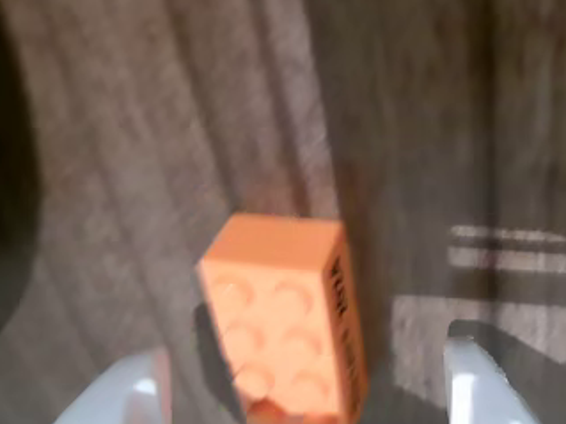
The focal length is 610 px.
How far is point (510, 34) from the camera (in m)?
0.071
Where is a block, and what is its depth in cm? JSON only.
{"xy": [286, 325], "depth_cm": 9.0}
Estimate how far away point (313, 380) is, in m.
0.093
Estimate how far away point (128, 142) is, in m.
0.097
